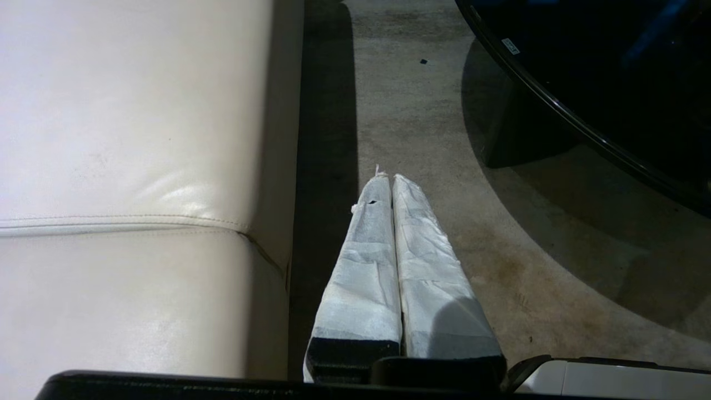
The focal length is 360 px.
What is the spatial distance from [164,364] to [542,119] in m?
0.677

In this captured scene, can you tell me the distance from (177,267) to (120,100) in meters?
0.206

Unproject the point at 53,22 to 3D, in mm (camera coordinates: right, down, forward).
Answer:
(-369, -222, 429)

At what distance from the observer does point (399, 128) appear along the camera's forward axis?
2.943ft

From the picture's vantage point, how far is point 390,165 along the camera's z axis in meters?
0.848

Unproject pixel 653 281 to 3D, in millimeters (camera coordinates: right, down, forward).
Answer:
(603, 156, 720)

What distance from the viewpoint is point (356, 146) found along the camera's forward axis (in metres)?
0.879

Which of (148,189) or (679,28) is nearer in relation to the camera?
(148,189)

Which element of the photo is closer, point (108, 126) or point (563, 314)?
point (108, 126)

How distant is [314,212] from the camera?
0.808 metres

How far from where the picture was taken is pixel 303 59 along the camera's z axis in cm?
100.6

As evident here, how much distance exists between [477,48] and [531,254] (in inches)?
23.66

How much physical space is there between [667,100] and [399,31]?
2.626 ft

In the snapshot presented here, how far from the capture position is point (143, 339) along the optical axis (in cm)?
28.5

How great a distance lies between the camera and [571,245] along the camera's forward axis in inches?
29.70

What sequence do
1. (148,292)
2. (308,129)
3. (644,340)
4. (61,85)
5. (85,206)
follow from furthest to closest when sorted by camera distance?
(308,129), (644,340), (61,85), (85,206), (148,292)

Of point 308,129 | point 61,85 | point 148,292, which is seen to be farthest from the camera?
point 308,129

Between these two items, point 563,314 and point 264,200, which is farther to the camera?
point 563,314

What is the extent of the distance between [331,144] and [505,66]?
0.527 m

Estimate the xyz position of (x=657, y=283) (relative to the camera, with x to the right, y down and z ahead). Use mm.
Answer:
(609, 159, 718)

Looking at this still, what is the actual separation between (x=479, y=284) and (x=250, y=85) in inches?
22.68

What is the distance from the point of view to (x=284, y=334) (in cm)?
49.2

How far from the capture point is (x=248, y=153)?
0.368 metres
